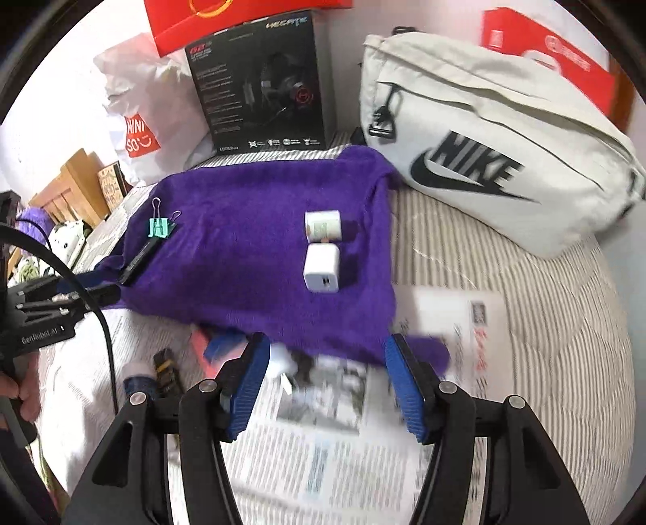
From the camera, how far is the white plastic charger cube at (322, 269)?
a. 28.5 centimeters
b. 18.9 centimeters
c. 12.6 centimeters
b
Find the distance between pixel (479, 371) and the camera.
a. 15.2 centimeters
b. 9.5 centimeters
a
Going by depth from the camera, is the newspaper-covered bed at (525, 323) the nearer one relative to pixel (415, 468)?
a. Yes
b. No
b
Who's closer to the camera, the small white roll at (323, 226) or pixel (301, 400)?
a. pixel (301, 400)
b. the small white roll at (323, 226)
a
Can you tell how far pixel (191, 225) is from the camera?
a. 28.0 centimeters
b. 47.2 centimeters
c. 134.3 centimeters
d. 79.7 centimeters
a
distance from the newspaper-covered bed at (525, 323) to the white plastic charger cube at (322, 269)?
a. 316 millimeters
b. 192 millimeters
b
